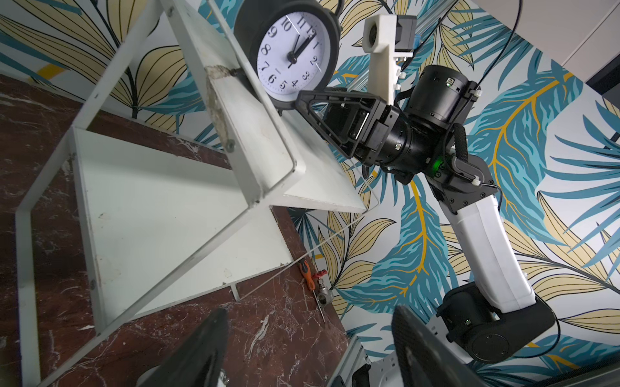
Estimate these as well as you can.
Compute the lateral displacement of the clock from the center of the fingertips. Left: 18 millimetres.
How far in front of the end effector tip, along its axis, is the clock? Approximately 156 millimetres.
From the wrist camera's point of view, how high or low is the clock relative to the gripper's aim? Up: 117 millimetres.
